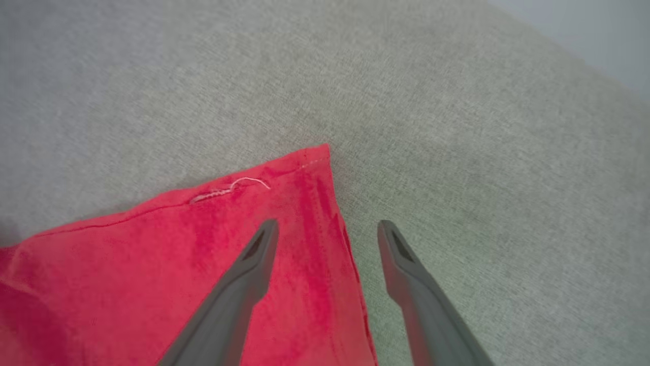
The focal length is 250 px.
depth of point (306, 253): 5.4 in
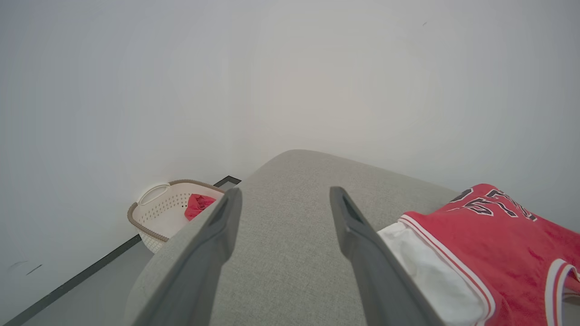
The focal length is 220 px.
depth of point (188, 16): 23.6 in
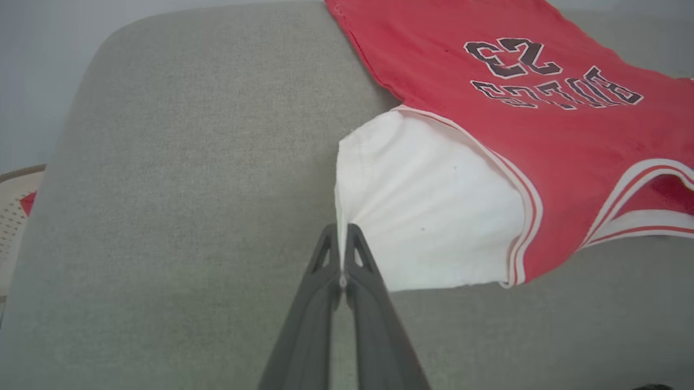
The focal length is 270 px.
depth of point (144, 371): 7.0 in
